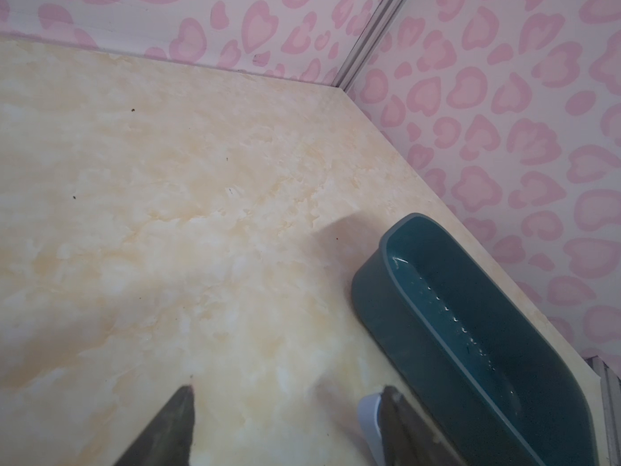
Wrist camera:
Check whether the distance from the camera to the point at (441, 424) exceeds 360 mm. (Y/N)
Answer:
N
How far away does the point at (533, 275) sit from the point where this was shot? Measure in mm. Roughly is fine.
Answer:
629
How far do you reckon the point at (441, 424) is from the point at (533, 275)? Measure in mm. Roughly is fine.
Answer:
481
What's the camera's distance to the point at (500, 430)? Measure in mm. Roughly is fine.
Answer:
240
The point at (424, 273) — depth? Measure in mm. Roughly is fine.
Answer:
396
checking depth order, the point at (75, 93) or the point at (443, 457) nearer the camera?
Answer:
point at (443, 457)
